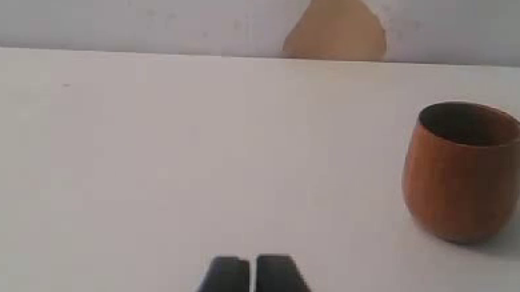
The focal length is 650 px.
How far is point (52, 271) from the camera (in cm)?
41.5
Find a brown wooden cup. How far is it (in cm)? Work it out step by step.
Pixel: (463, 171)
Edges: (451, 242), (474, 104)
Apparent size = sqrt((474 - 451)^2 + (242 - 104)^2) = 140 px
True size: about 9.7 cm
Distance from the camera = focal length * true size / apparent size = 650 * 9.7 / 140 = 45.0 cm
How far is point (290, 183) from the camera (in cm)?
51.1
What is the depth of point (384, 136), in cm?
58.2
